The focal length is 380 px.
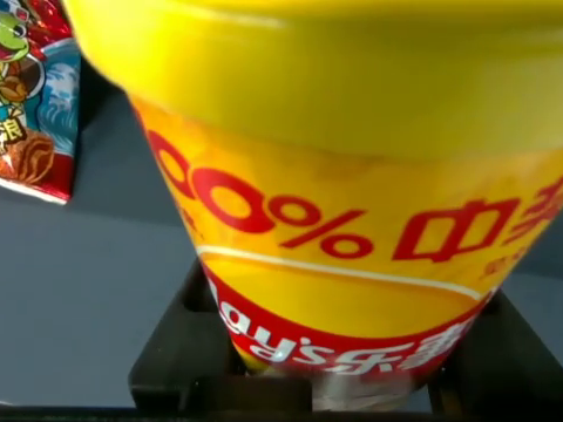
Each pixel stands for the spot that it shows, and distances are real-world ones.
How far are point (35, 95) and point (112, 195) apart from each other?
9.7 centimetres

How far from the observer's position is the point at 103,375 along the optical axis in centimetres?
22.6

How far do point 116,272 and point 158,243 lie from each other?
0.112ft

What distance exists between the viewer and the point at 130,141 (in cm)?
35.1

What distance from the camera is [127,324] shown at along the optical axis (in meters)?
0.245

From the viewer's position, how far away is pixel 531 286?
24.0 centimetres

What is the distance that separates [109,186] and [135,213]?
0.131 ft

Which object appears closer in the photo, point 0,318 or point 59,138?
point 0,318

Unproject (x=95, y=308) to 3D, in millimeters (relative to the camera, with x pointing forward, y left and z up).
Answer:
(252, 120, -64)

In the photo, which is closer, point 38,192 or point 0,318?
point 0,318

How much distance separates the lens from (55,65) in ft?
1.012

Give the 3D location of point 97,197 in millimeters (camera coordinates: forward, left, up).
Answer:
(311, 146, 11)

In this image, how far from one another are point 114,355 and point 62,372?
0.096ft

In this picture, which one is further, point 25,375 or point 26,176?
point 26,176

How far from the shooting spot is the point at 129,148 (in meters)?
0.345

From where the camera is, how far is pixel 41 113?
1.012ft

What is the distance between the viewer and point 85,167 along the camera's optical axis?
33.3 centimetres
